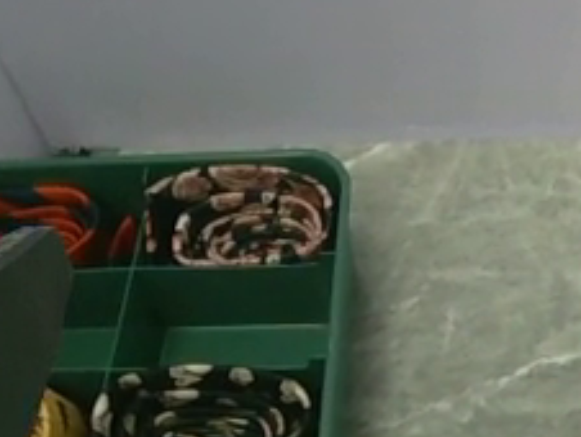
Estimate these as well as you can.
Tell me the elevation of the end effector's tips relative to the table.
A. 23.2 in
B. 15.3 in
B

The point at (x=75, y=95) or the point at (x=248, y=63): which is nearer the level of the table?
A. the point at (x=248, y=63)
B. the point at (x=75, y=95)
B

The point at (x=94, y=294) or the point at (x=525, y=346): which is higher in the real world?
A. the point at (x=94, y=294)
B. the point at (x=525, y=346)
A

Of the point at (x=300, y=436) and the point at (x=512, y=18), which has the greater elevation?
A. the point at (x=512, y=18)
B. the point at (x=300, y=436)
A

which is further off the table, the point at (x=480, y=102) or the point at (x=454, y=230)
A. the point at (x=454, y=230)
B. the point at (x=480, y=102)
B

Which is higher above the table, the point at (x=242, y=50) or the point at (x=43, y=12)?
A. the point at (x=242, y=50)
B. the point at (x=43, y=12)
B

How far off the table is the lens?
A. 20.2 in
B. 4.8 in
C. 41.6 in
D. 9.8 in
A

